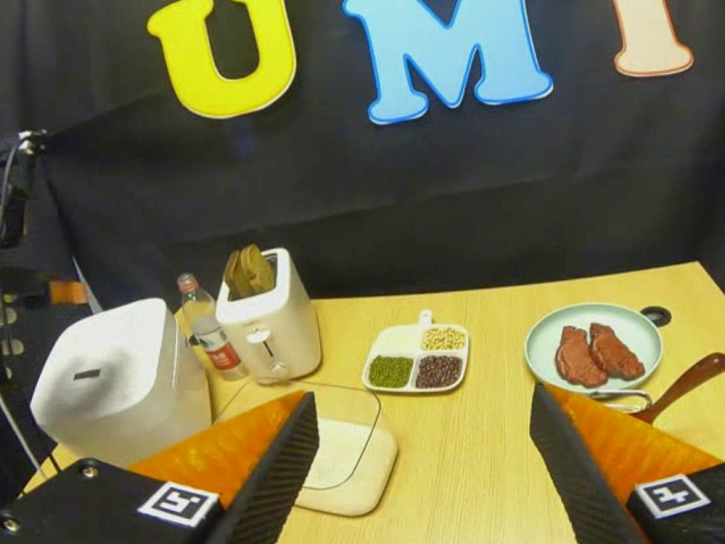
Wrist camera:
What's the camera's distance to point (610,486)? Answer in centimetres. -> 7.6 cm.
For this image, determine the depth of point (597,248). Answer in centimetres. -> 76.0 cm.
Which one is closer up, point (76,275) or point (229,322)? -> Point (229,322).
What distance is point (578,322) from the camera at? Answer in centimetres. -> 59.5 cm.
